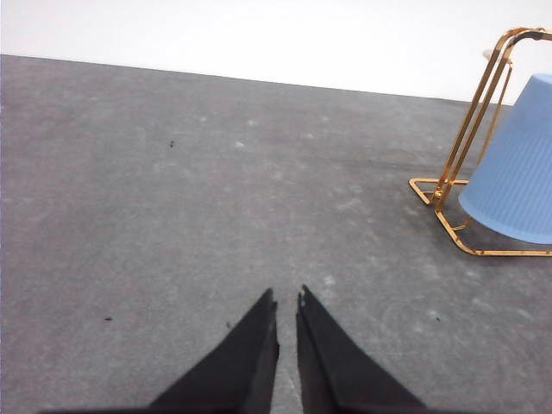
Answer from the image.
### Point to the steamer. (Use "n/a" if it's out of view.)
n/a

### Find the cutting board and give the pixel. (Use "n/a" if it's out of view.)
n/a

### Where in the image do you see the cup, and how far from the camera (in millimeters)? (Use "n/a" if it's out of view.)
[517, 165], 285 mm

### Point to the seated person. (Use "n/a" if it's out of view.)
n/a

